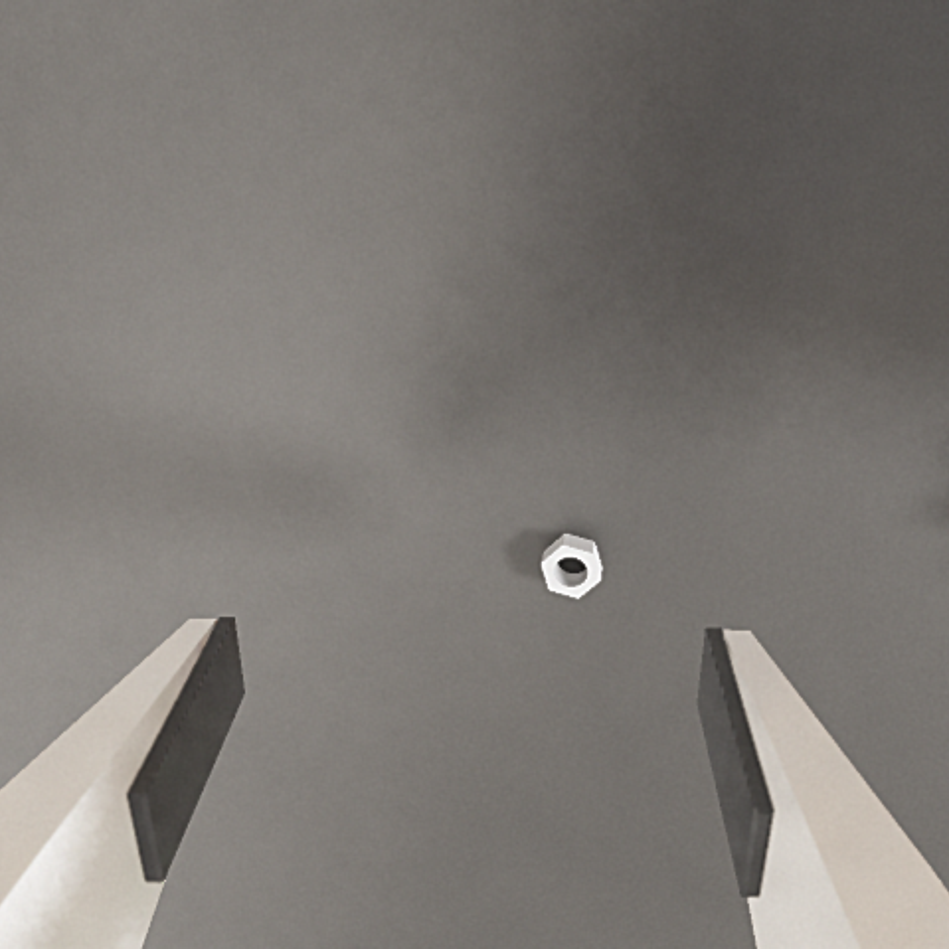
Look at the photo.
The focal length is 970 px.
- Which one is closer to the fingertips here, the point at <250, 345> or the nut at pixel <572, 580>?
= nut at pixel <572, 580>
- Looking at the image, does the point at <580, 813> sit to the right of the end effector? True or false?
= true
- Along the gripper's forward direction, how far do the fingertips have left to the point at <580, 813>, in inches? Number only.
= 1.7
